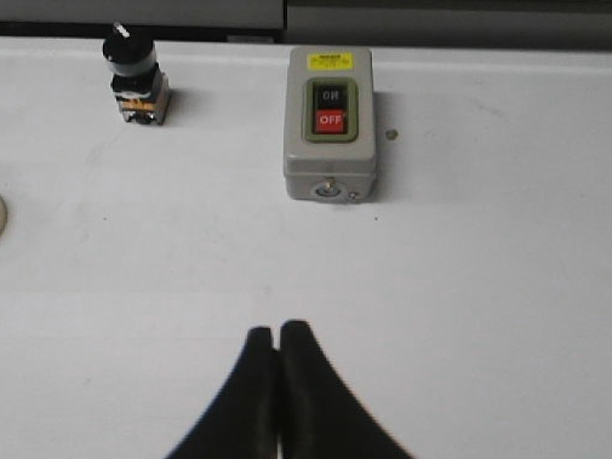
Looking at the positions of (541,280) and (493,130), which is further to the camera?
(493,130)

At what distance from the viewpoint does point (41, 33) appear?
0.49 metres

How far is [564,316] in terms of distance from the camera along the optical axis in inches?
14.23

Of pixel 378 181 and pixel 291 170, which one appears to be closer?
pixel 291 170

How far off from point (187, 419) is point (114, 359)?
0.06m

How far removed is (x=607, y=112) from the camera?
443 millimetres

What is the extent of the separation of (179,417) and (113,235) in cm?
12.7

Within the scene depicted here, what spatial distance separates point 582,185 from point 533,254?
0.07 meters

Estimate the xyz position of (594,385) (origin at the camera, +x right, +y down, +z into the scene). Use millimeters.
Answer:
(157, 85, 341)

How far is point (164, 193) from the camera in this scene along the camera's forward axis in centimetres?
40.3

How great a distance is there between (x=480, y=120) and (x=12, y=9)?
1.236ft

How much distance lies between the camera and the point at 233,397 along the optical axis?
0.279 ft

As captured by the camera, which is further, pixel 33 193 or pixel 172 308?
pixel 33 193

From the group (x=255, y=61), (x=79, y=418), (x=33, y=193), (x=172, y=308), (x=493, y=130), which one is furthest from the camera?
(x=255, y=61)

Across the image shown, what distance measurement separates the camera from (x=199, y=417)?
329 mm

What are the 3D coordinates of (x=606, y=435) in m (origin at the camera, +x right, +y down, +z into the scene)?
(0.156, 0.107, 0.327)

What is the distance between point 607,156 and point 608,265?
87mm

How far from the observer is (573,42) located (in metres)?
0.47

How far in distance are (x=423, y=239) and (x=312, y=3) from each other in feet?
0.66

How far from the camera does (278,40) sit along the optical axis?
0.48m

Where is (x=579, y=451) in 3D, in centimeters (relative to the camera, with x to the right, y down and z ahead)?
(14.0, 11.4, 32.2)

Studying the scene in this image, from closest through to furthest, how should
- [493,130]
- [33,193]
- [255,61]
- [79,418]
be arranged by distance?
[79,418]
[33,193]
[493,130]
[255,61]

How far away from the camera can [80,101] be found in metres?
0.44
